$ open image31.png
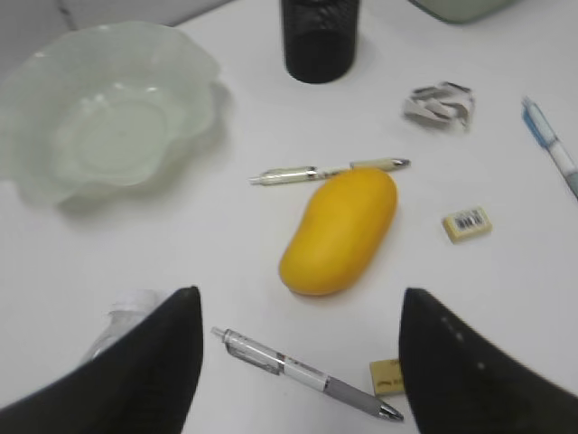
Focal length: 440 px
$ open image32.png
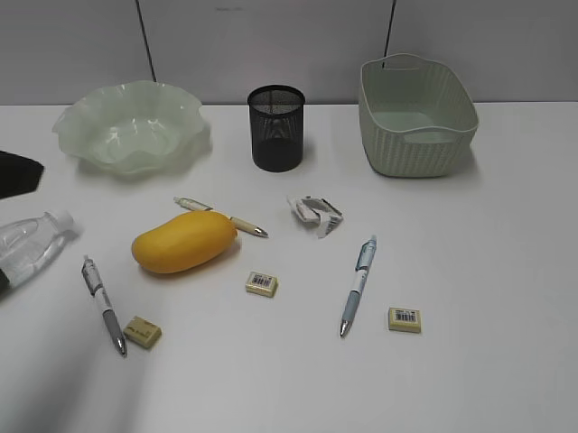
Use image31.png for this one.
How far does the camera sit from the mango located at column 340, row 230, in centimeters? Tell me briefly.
32.3 centimetres from the camera.
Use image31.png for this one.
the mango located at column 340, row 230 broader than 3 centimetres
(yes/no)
yes
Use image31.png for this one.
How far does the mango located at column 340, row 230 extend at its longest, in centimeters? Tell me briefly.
around 11.1 centimetres
